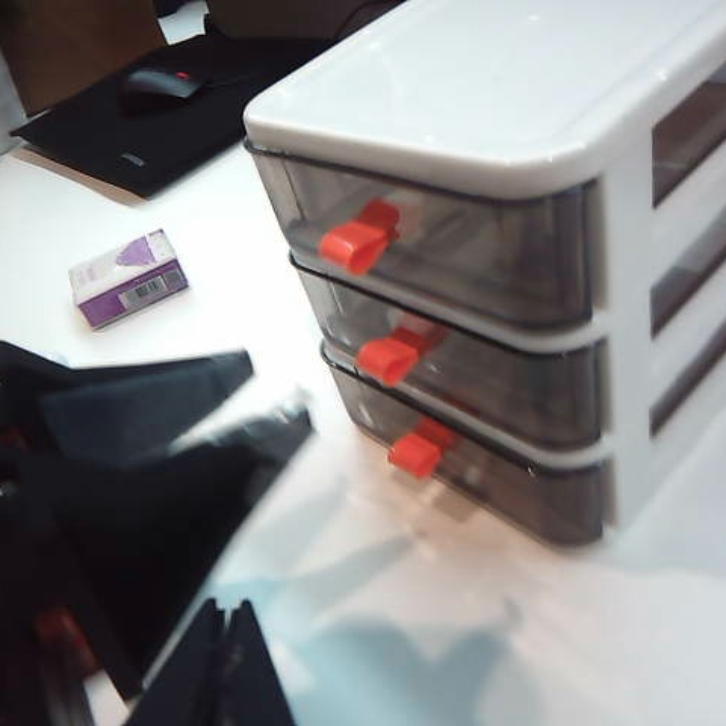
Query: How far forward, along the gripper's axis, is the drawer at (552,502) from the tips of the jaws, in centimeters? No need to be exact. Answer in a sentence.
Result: The gripper's remaining advance to be level with the drawer at (552,502) is 11 centimeters.
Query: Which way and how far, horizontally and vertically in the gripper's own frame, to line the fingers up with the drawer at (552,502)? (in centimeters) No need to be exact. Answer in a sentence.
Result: The alignment correction needed for the drawer at (552,502) in the gripper's frame is 9 centimeters to the right and 8 centimeters down.
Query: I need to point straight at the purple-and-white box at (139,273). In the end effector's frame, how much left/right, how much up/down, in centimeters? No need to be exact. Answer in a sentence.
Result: In the gripper frame, pointing the fingers straight at the purple-and-white box at (139,273) calls for a shift of 10 centimeters to the left and 11 centimeters down.
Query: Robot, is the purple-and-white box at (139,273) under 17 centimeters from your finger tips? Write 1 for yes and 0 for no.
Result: 0
